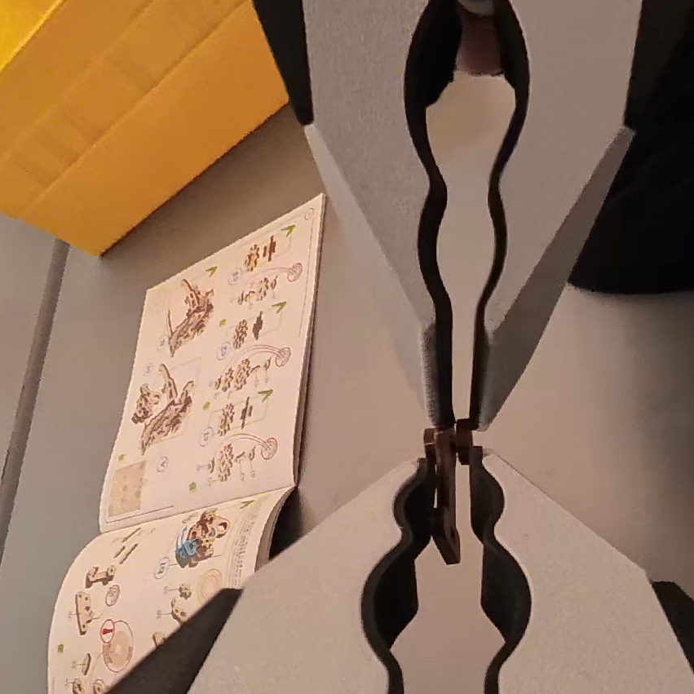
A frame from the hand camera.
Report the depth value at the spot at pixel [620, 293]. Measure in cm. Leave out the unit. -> 21.6
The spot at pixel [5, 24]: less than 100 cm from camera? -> yes
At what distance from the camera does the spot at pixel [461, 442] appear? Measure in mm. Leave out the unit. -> 143
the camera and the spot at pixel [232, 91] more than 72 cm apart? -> no
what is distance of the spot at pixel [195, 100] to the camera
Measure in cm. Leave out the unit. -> 42.0
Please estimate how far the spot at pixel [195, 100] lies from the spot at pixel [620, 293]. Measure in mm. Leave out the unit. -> 282
